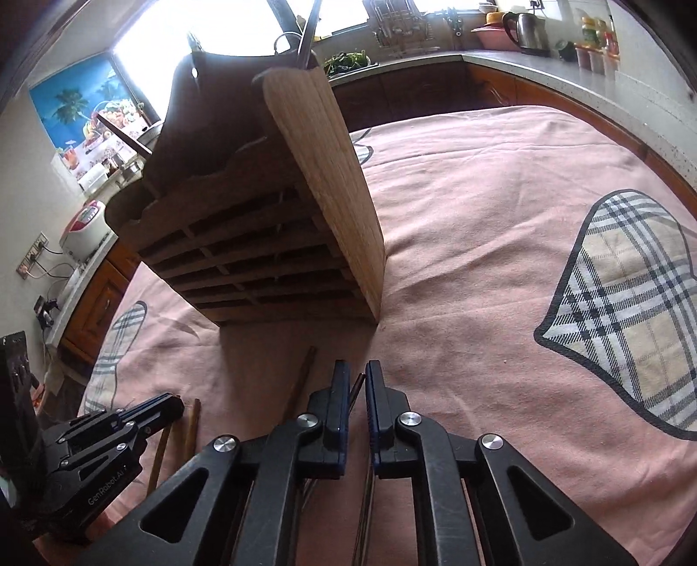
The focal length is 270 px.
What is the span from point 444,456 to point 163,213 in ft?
0.498

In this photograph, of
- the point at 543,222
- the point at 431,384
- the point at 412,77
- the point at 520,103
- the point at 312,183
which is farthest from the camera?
the point at 412,77

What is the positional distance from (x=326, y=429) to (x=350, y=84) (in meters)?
1.175

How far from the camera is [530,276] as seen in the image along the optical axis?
0.445 ft

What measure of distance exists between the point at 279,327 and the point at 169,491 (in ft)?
0.451

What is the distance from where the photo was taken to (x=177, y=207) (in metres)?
0.099

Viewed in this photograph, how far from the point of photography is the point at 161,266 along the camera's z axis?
5.69 inches

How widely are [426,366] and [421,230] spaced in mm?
102

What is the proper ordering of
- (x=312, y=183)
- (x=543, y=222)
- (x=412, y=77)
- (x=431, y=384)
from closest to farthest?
(x=312, y=183) < (x=431, y=384) < (x=543, y=222) < (x=412, y=77)

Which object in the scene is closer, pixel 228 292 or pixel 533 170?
pixel 228 292

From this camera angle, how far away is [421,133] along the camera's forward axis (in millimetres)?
295

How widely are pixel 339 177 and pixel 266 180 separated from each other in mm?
36

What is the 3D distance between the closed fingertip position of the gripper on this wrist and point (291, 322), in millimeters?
67

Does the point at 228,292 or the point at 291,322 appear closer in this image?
the point at 228,292

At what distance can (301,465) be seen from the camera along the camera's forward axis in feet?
0.218

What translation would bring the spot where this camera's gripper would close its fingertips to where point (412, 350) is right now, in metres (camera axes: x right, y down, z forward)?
(0.030, -0.009, 0.009)

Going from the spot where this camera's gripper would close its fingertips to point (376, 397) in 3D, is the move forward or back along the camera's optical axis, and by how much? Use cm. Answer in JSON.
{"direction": "back", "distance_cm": 3.6}

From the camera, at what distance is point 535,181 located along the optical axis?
177 millimetres

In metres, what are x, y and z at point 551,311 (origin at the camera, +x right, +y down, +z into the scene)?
(0.108, 0.007, 0.119)

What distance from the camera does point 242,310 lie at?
172 mm

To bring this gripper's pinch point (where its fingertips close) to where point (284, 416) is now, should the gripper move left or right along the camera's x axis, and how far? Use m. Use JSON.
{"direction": "left", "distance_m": 0.040}

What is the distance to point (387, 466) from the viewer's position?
0.218ft

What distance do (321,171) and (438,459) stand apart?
4.11 inches

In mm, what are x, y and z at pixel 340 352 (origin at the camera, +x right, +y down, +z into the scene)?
(-8, 31, 151)

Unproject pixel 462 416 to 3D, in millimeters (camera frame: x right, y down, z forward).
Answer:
(50, 54, 108)

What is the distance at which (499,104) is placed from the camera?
577 mm

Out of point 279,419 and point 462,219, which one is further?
point 462,219
